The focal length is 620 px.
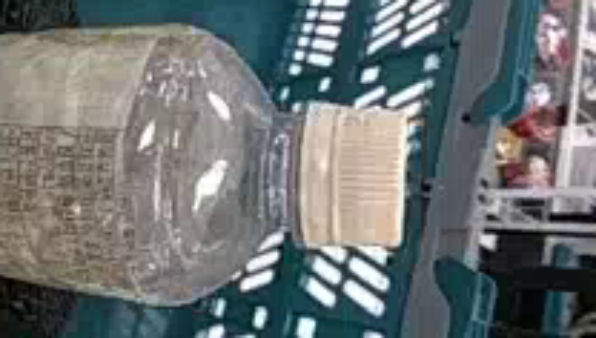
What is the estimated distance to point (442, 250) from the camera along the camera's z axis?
1.040 ft

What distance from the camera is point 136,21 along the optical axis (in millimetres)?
446

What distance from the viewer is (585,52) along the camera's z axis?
126.6 cm

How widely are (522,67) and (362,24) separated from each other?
0.144 m

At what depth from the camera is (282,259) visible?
397 mm

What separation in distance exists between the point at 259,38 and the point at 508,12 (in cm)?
22.7

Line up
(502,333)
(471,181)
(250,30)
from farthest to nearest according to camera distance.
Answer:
(502,333) > (250,30) > (471,181)

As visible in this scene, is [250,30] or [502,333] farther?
[502,333]

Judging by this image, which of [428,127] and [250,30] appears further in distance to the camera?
[250,30]

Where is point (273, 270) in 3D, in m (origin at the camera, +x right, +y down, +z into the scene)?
(-0.015, 0.065, 0.400)

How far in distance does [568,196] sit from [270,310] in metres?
0.899

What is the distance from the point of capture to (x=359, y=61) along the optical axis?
1.425 ft

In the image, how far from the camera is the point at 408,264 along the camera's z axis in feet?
1.079

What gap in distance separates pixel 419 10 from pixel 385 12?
33 mm

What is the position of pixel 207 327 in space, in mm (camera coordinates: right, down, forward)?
(-61, 108, 429)

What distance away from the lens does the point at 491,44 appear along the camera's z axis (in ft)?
1.130

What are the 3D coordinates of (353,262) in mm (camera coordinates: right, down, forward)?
(32, 53, 355)

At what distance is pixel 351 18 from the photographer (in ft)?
1.512

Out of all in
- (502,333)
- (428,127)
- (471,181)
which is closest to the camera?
(471,181)

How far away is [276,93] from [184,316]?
7.46 inches

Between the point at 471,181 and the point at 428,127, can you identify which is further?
the point at 428,127

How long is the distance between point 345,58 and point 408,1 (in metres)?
0.061

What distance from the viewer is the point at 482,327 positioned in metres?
0.297
